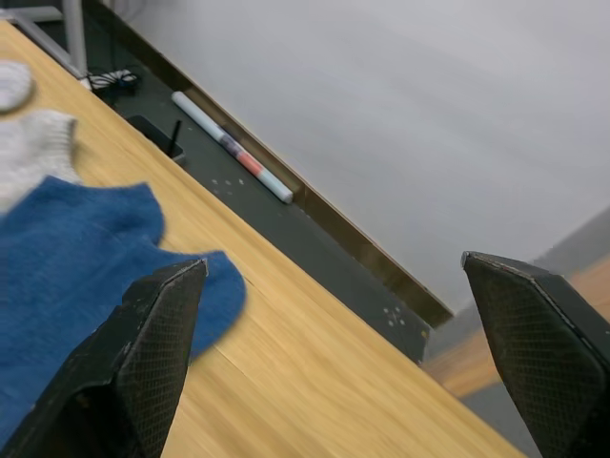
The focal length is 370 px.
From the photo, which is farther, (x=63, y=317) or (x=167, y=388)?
(x=63, y=317)

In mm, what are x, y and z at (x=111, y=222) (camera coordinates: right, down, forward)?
(-141, -3, 271)

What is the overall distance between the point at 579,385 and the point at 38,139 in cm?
37.1

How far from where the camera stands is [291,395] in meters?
0.234

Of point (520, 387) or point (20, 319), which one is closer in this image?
point (520, 387)

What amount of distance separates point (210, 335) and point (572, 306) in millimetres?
213

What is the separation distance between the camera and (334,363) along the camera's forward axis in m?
0.258

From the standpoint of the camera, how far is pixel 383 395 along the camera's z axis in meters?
0.256

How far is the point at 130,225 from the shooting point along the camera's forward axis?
0.277 m

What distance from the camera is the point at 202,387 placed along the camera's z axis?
0.220 meters

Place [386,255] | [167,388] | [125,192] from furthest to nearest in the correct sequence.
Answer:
[386,255]
[125,192]
[167,388]

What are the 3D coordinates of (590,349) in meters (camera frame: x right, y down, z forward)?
(0.046, 0.020, 0.060)

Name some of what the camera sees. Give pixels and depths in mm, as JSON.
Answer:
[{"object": "blue socks", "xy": [86, 276], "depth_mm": 242}]

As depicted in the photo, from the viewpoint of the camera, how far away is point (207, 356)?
0.760ft

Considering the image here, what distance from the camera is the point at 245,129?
130.6cm

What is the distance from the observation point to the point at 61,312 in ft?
0.730

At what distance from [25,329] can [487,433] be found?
31.0 cm
